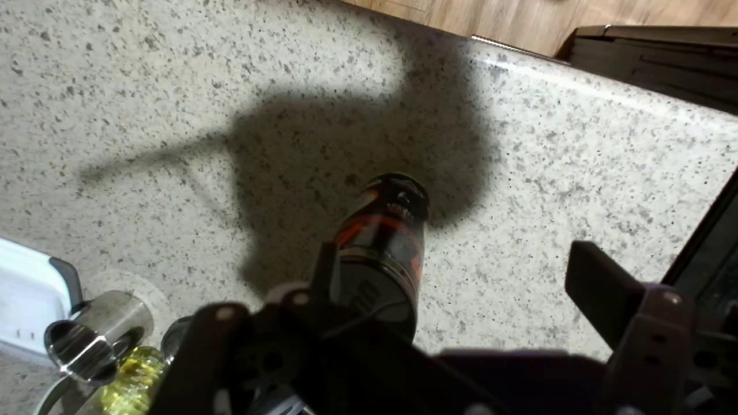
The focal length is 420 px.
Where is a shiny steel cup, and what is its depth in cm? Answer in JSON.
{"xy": [90, 340], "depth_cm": 55.4}
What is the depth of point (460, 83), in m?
0.406
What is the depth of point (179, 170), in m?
0.505
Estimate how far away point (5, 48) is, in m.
0.474
